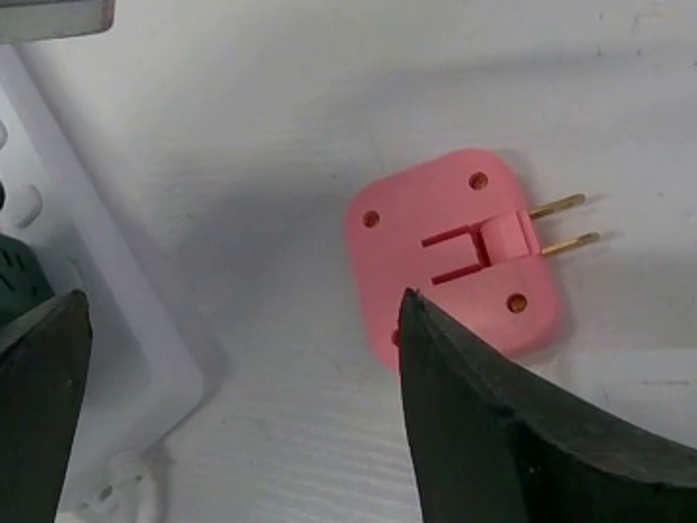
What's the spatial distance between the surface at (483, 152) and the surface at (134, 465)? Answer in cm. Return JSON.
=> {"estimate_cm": 16.4}
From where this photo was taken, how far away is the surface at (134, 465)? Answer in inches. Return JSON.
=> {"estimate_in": 10.7}
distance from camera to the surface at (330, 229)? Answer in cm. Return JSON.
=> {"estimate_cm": 27.1}
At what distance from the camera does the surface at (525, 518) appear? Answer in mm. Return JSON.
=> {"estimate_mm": 77}
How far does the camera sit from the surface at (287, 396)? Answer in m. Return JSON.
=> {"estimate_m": 0.262}
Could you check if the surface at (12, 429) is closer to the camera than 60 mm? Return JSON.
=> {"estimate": false}
